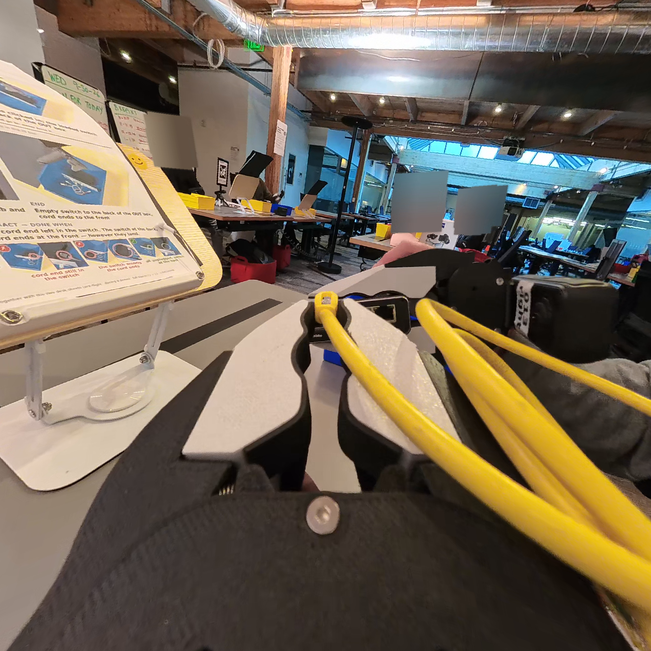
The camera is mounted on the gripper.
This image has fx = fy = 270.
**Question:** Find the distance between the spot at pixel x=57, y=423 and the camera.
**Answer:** 0.33 meters from the camera.

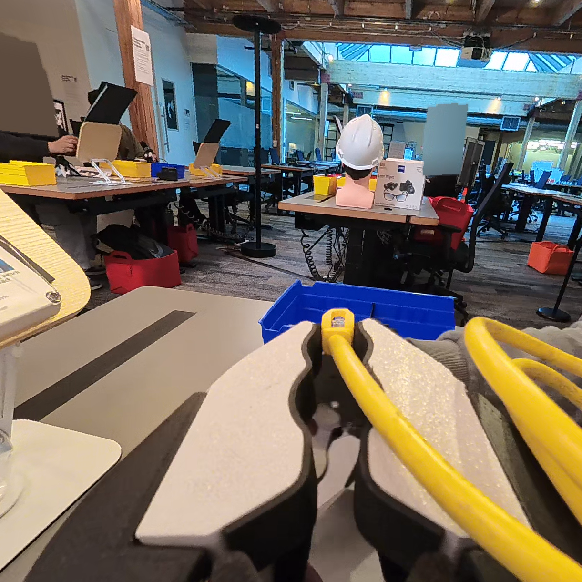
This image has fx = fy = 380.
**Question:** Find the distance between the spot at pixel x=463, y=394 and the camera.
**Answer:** 0.08 meters from the camera.

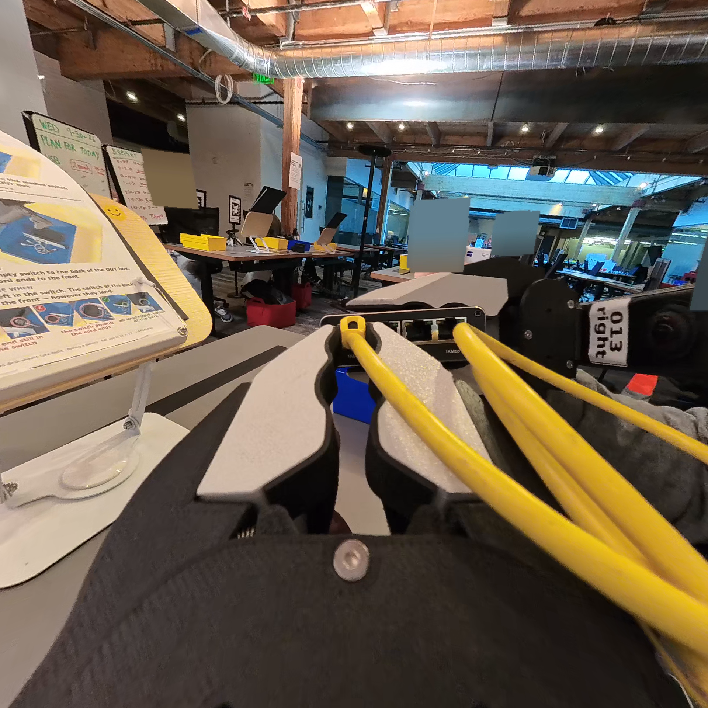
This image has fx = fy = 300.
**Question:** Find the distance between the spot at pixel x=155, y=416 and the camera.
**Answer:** 0.48 meters from the camera.

